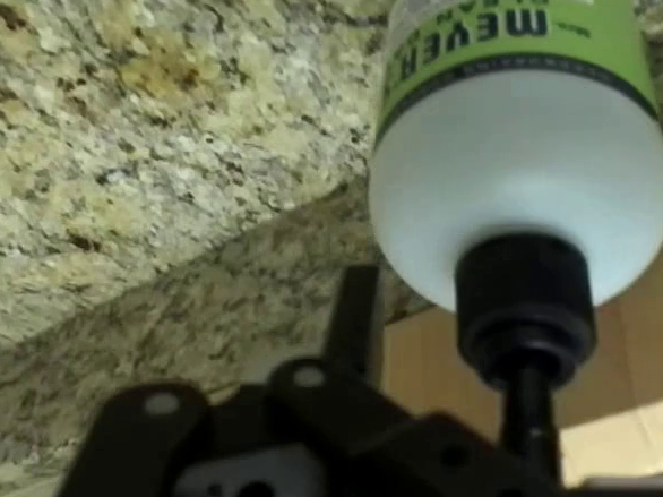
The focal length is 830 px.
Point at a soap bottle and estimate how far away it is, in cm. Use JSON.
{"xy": [521, 128], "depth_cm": 15.8}
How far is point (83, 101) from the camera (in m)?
0.304
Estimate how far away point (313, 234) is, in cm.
32.3
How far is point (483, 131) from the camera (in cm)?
15.9
